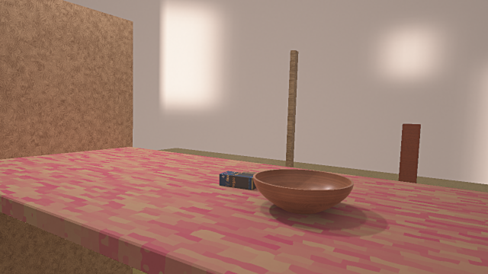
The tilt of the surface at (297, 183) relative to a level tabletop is 48°.
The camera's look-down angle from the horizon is 5°.
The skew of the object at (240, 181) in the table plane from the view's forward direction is 65°.
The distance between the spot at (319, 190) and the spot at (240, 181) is 218 mm.
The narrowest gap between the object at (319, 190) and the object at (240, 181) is 55 mm.
